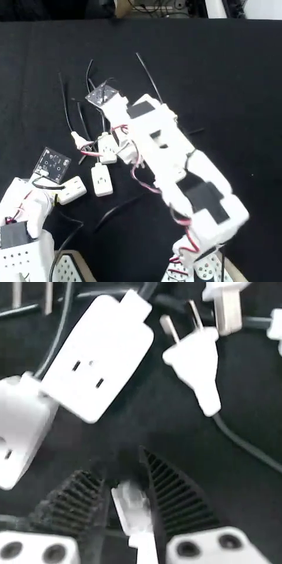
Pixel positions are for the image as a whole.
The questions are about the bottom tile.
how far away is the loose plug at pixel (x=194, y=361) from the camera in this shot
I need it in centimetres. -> 12 cm
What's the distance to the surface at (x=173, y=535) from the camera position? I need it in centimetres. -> 8 cm
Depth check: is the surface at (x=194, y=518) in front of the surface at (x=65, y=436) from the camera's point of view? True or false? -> true
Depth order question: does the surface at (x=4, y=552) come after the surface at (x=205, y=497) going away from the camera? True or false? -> false
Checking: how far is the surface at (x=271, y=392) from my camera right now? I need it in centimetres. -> 14 cm
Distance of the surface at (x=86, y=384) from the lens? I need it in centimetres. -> 12 cm
